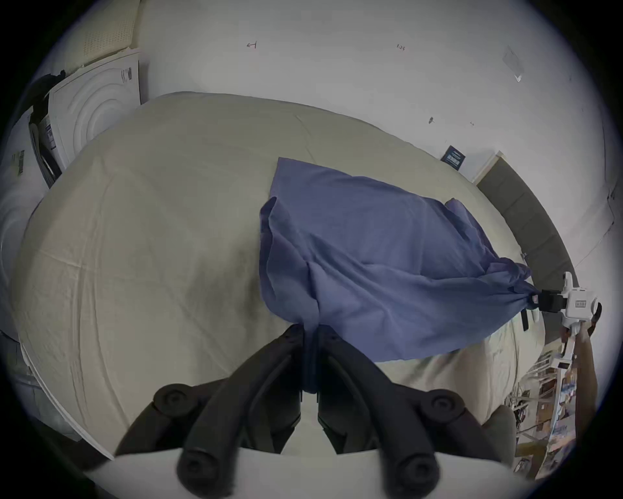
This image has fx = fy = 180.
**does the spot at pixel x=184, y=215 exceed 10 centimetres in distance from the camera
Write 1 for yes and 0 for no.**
1

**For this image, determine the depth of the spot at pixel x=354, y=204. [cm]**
29.9 centimetres.

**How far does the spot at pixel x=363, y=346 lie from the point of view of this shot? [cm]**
17.7 centimetres.

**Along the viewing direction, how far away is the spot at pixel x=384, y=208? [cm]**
31.7 centimetres.

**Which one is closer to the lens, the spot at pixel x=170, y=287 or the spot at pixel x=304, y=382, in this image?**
The spot at pixel x=304, y=382.

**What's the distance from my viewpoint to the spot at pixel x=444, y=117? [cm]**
67.0 centimetres.

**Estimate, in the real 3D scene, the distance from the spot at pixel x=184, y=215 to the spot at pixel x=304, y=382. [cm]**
24.2 centimetres.

